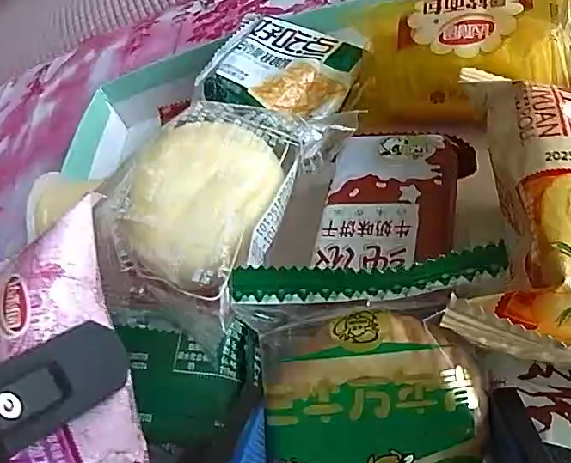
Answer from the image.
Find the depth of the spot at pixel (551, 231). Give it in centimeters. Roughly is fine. 9 cm.
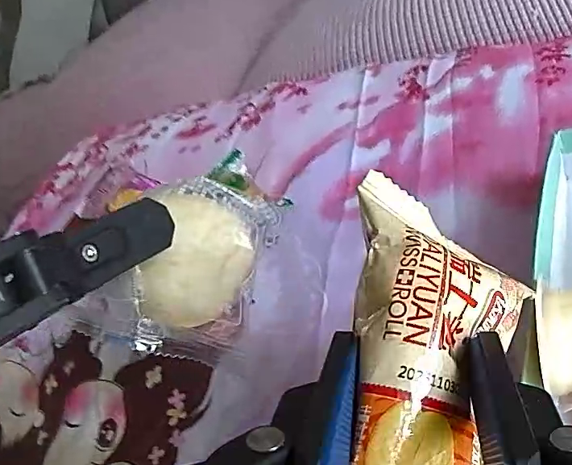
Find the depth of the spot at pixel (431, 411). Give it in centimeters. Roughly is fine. 10 cm.
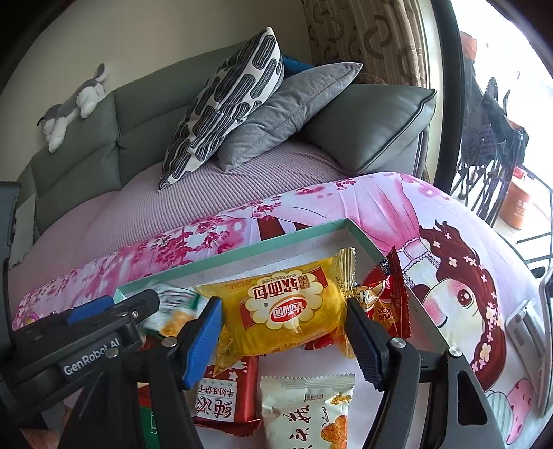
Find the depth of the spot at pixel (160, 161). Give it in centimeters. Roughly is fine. 72 cm.
